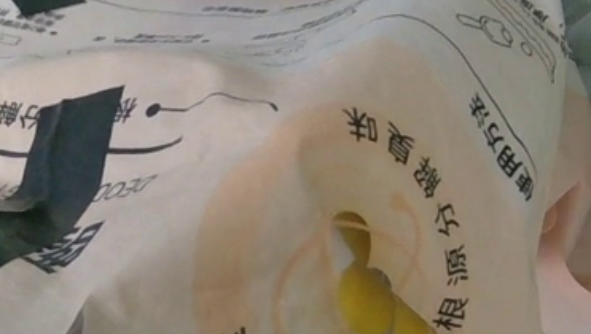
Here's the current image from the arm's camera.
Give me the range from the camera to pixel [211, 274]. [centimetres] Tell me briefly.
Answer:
That's 8.8 cm.
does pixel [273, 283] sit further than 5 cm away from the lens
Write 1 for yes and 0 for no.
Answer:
1
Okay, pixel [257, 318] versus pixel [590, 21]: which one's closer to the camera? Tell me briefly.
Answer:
Pixel [257, 318] is closest.
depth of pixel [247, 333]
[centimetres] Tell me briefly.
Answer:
Somewhere near 8.6 cm.
